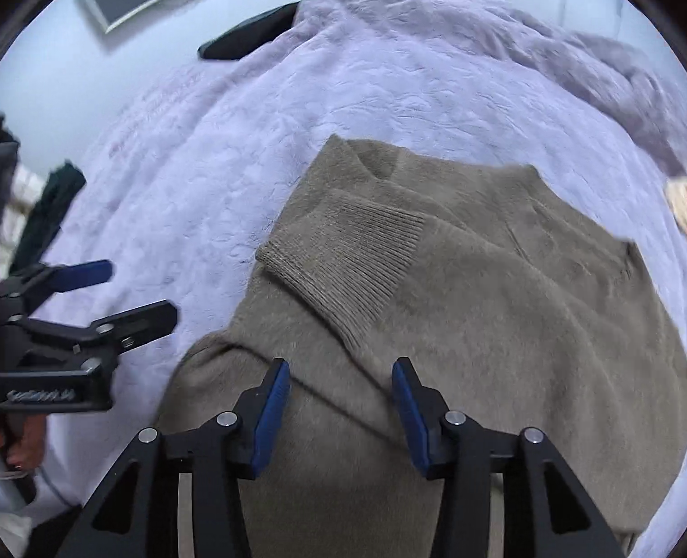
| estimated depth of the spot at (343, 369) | 131 mm |
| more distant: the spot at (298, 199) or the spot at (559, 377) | the spot at (298, 199) |
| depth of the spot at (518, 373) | 124 mm |
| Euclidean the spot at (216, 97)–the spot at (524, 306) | 416 mm |
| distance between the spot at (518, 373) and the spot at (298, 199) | 169 mm |
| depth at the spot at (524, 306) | 135 mm |
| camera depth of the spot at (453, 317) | 138 mm |
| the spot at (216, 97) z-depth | 293 mm |
